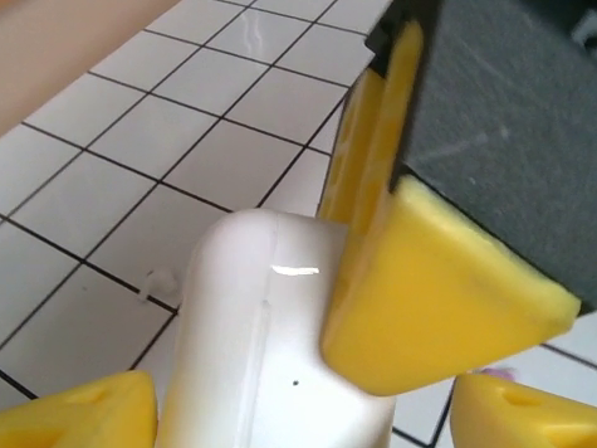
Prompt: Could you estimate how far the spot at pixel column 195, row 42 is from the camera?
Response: 603 millimeters

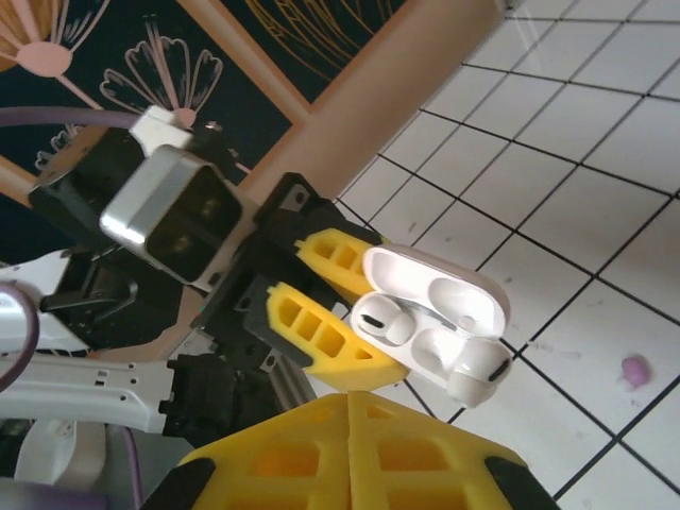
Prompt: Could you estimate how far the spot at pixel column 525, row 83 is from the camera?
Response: 571 millimeters

